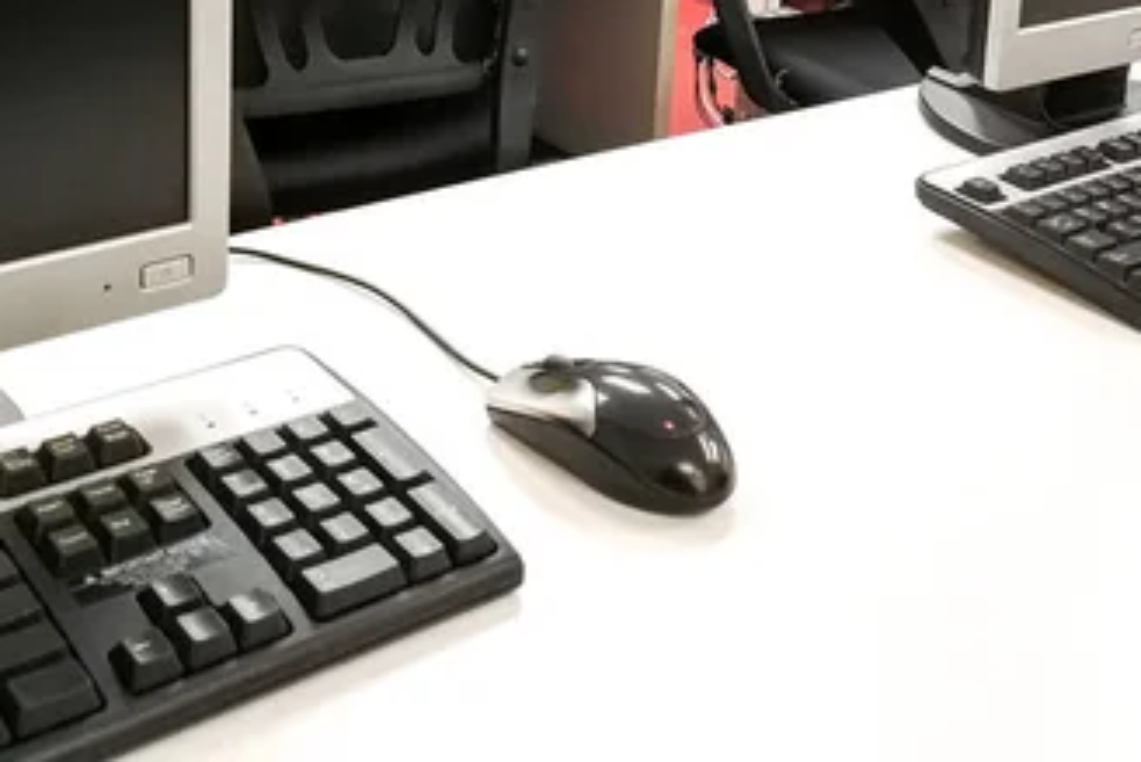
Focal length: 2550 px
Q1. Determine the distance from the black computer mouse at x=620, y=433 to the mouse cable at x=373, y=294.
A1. 0.21 m

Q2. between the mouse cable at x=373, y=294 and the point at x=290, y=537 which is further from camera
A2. the mouse cable at x=373, y=294

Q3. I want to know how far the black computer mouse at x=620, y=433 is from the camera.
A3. 1.14 m

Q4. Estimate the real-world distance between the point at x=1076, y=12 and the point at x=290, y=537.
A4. 0.63 m

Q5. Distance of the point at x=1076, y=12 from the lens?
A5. 1.47 m

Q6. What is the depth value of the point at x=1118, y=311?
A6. 1.31 m

